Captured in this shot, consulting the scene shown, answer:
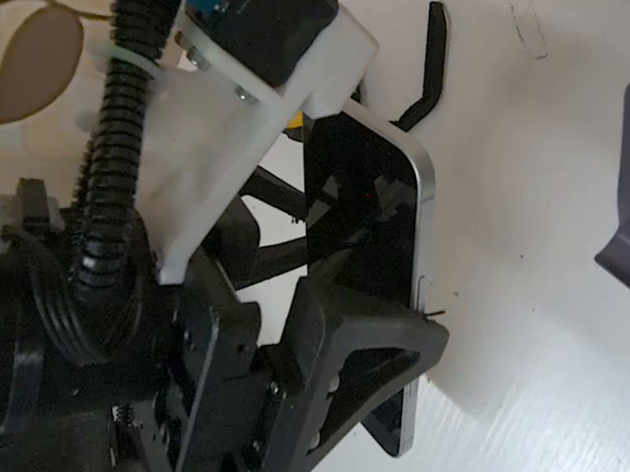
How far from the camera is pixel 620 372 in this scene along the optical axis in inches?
9.57

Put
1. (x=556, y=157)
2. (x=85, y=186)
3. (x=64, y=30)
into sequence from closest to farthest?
(x=85, y=186)
(x=556, y=157)
(x=64, y=30)

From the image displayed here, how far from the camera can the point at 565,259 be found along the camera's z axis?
0.263 metres

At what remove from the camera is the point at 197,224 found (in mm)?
174

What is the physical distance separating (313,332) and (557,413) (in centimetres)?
14.4

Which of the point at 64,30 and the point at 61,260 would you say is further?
the point at 64,30

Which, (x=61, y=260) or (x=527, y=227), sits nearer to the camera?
(x=61, y=260)

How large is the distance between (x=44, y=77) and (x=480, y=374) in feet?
1.517

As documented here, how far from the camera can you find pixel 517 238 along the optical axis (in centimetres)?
28.2

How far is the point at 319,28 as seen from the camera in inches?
6.50

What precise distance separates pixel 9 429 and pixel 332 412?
0.093 metres

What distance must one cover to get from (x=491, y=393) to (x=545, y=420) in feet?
0.094

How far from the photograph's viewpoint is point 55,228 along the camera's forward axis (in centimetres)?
17.9

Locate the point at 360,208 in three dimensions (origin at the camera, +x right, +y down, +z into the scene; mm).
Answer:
(19, -11, 223)

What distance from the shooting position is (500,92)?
0.972ft

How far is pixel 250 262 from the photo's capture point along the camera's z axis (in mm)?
202

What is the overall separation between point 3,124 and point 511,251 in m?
0.471

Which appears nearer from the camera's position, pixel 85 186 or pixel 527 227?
pixel 85 186

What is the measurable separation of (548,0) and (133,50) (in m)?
0.217

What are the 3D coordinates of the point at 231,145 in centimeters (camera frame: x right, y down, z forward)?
(-2.2, -2.5, 17.2)

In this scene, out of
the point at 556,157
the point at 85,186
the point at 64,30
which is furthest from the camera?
the point at 64,30

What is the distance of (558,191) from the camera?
26.8 centimetres

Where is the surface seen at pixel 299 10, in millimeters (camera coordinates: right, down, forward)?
(-3, -59, 160)
